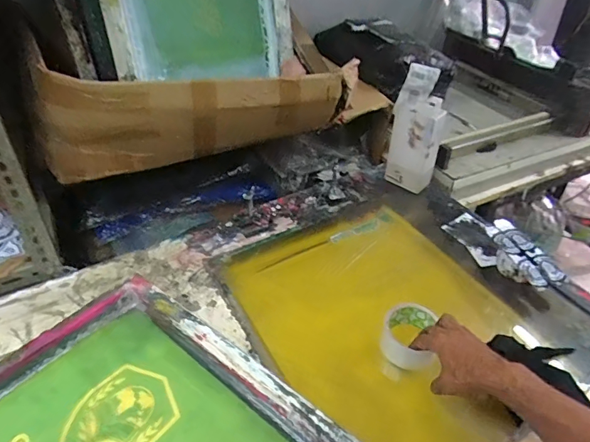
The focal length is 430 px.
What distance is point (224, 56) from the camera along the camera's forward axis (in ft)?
3.175

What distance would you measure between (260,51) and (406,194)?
46.5cm

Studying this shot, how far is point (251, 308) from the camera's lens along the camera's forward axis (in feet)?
2.545

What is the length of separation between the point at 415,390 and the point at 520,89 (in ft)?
3.190

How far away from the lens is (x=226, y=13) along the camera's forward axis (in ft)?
2.999

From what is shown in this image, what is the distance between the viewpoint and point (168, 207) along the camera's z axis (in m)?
1.111

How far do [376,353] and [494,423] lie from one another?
19.4cm

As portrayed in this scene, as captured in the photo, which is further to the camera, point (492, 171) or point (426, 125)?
point (492, 171)

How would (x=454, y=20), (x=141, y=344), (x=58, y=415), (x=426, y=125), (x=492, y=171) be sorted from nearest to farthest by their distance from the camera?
(x=58, y=415), (x=141, y=344), (x=426, y=125), (x=492, y=171), (x=454, y=20)

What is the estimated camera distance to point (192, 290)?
0.783 meters

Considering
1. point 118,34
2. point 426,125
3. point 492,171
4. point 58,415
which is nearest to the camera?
point 58,415

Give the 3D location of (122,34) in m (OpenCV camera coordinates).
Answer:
(-0.323, -0.349, 0.809)

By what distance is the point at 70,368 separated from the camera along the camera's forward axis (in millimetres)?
668

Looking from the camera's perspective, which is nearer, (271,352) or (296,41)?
(271,352)

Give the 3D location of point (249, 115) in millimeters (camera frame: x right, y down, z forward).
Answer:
(-89, -209, 850)

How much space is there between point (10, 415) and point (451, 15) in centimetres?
147.3

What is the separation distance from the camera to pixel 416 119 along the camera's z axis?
2.940 feet

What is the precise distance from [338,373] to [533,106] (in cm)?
93.6

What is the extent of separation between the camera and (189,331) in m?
0.682

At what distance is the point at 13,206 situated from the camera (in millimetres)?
699

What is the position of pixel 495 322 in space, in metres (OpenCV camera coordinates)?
(0.353, 0.179, 0.758)

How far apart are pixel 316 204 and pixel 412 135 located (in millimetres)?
253

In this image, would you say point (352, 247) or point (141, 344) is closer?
point (141, 344)
